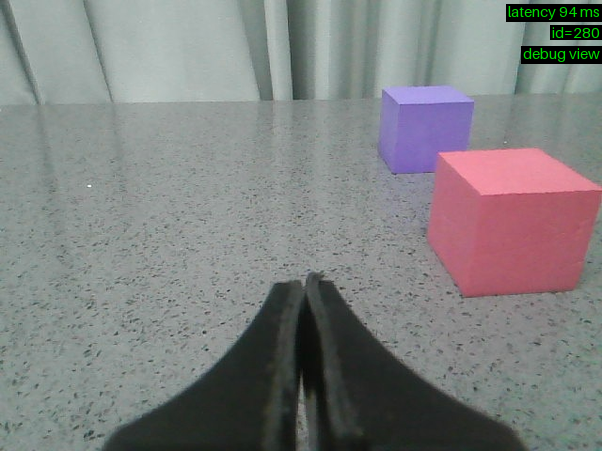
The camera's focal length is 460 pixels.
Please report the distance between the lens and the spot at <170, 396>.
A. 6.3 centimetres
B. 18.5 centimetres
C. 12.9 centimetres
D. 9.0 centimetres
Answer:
B
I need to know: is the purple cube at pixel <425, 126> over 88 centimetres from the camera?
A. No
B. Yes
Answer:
A
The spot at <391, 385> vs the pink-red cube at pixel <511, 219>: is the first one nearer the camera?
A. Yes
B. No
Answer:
A
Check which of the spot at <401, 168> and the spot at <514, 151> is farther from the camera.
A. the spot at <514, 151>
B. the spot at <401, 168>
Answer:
B
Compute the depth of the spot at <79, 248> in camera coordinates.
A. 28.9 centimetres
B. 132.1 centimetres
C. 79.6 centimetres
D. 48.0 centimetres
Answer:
A
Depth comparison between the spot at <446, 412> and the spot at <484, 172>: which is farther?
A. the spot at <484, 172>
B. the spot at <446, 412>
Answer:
A
